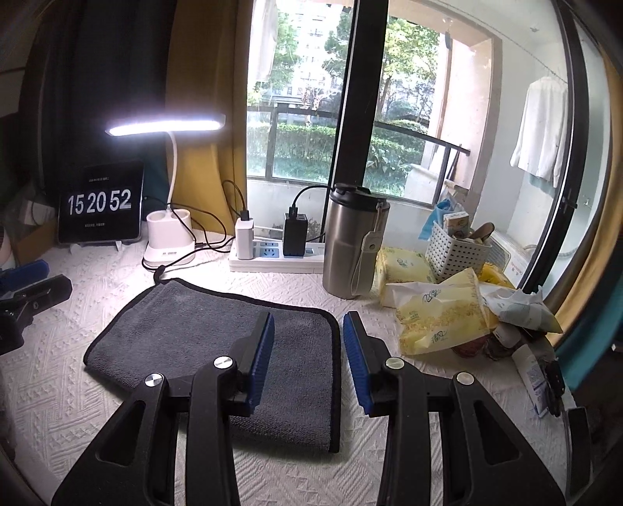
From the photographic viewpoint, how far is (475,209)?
5.932 feet

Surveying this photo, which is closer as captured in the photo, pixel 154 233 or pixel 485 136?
pixel 154 233

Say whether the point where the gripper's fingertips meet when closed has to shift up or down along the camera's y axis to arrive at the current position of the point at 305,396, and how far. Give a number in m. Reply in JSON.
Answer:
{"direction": "down", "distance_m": 0.105}

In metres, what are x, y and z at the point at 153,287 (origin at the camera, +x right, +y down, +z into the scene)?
(-0.240, 0.051, 0.314)

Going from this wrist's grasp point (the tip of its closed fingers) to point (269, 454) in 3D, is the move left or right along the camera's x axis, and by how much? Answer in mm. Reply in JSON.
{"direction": "left", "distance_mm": 36}

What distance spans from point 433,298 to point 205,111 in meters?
0.43

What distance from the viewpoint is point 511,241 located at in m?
1.58

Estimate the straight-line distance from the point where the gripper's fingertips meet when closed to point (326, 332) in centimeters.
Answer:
17.6

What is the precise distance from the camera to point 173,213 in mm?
402

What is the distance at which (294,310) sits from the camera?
0.33m

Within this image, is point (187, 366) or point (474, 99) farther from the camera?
point (474, 99)

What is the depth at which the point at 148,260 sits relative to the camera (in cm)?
37.1

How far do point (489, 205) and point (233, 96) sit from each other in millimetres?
2333

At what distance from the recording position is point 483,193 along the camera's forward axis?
171.9cm

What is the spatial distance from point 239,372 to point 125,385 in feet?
0.68

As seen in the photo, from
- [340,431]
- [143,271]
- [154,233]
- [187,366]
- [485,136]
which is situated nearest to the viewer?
[340,431]

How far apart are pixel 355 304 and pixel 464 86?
8.491 ft

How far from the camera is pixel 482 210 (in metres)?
1.79

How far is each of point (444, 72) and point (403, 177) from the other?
1423 mm

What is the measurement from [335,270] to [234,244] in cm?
19.7

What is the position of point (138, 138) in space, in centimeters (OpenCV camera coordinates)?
(-36.8, -25.1, 37.7)

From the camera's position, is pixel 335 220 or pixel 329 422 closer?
pixel 329 422

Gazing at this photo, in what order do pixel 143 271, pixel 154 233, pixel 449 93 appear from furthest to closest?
pixel 449 93 > pixel 154 233 > pixel 143 271

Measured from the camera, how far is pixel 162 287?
31.8cm

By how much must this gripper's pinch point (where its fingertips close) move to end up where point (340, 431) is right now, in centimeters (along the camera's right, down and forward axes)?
(2.8, 12.6, 4.7)

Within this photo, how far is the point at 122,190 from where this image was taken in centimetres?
39.2

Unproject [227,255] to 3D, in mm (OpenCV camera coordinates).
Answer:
(-156, 1, 446)
